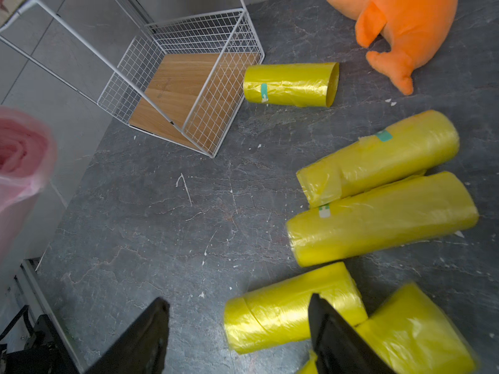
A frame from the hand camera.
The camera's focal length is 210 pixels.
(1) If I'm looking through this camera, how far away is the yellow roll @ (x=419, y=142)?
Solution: 186mm
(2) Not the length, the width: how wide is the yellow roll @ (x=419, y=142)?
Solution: 45mm
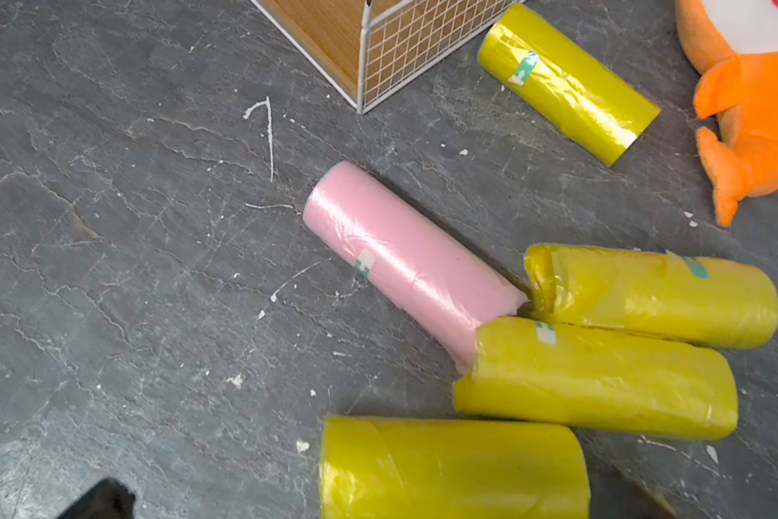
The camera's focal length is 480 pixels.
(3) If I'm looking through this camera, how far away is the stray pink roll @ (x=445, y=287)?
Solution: 276mm
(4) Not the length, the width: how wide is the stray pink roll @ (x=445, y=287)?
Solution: 49mm
